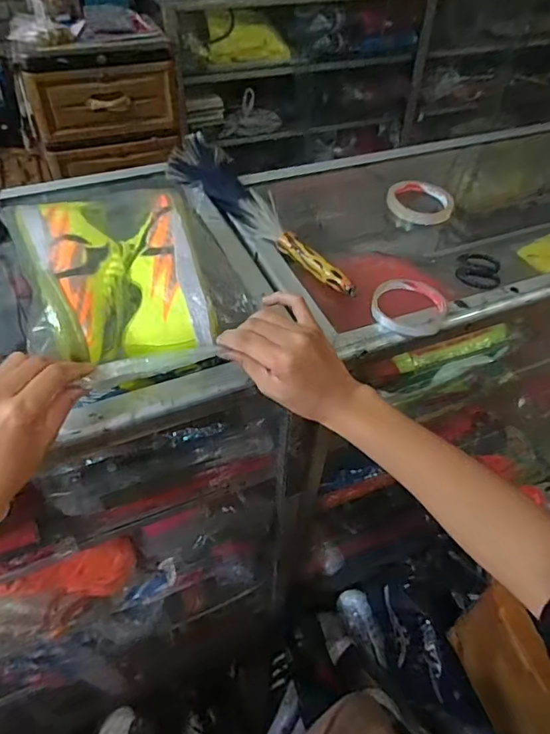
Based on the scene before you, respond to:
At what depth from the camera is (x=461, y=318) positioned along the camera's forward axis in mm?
579

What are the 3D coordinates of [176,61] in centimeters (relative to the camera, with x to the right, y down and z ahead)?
(-29.6, -91.7, 150.6)

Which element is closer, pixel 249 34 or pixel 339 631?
pixel 339 631

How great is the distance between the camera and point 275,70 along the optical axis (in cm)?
180.0

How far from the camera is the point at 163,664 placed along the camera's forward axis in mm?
1097

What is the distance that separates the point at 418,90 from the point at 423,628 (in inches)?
77.08

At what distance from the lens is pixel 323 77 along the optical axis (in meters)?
1.999

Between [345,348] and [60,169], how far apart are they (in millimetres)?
1423

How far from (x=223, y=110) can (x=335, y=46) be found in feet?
1.628

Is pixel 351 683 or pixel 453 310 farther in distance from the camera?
pixel 351 683

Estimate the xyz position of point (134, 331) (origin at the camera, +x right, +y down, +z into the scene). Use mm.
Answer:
(-125, -32, 445)

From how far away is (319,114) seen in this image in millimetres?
2058

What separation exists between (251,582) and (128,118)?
1403mm

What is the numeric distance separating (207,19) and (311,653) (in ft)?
6.235

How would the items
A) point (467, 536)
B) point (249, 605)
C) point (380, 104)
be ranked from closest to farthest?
point (467, 536), point (249, 605), point (380, 104)

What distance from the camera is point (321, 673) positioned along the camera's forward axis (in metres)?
1.039

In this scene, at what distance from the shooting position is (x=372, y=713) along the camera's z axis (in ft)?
2.557

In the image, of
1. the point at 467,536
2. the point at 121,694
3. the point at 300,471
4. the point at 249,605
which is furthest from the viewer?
the point at 249,605

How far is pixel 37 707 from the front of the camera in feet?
3.508

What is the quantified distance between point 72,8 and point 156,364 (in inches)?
64.41

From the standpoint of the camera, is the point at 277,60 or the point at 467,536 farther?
the point at 277,60

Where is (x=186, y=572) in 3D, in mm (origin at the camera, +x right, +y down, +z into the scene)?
(-127, 296, 725)

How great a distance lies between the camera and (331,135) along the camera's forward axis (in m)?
2.090
